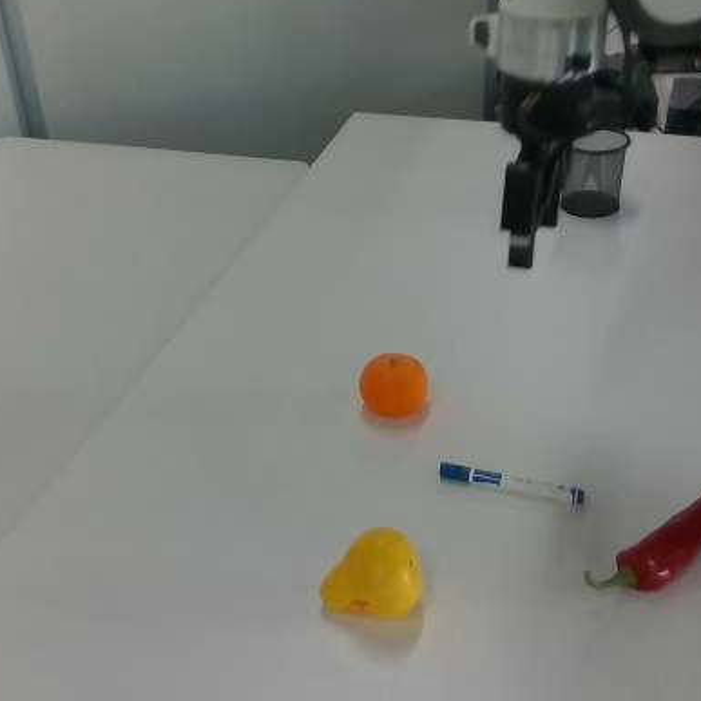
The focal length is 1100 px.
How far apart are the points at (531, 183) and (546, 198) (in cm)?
4.0
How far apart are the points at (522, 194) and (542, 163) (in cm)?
3.3
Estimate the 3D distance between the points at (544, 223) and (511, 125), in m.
0.144
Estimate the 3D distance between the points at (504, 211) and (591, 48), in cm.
14.4
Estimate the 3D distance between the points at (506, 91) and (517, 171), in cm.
7.0
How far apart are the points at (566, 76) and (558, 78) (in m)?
0.013
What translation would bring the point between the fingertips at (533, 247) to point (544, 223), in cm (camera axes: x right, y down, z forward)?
1.7, -2.7, 3.0
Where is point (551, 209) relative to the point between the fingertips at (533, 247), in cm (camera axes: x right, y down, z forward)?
2.1, -3.9, 1.9
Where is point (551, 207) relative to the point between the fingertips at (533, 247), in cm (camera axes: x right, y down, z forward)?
2.1, -4.0, 1.8
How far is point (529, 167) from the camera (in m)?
0.920
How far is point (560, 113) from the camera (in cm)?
90.9
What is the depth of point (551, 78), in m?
0.898
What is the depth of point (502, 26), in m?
0.893
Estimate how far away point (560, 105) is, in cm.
90.5
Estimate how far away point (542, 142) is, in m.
0.924
